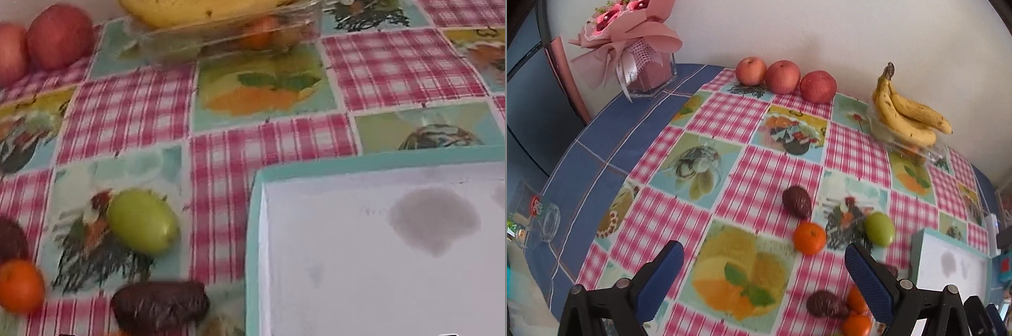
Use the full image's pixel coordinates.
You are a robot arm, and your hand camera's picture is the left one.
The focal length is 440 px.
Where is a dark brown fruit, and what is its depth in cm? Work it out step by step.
Pixel: (161, 308)
Edges: (112, 315), (209, 299)
Size in the image = √((209 − 112)² + (315 − 299)²) = 98 px
True size ≈ 5.4 cm
Depth = focal length × true size / size in the image = 440 × 5.4 / 98 = 24.2 cm
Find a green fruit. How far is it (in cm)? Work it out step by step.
Pixel: (143, 222)
Edges: (125, 244), (161, 198)
Size in the image = √((161 − 125)² + (244 − 198)²) = 58 px
True size ≈ 3.6 cm
Depth = focal length × true size / size in the image = 440 × 3.6 / 58 = 27.3 cm
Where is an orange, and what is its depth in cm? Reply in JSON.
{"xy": [19, 286], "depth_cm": 25.2}
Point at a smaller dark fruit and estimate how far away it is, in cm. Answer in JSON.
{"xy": [5, 238], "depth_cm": 28.1}
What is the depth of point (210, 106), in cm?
34.3
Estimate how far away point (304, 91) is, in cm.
33.6
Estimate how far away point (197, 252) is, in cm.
27.7
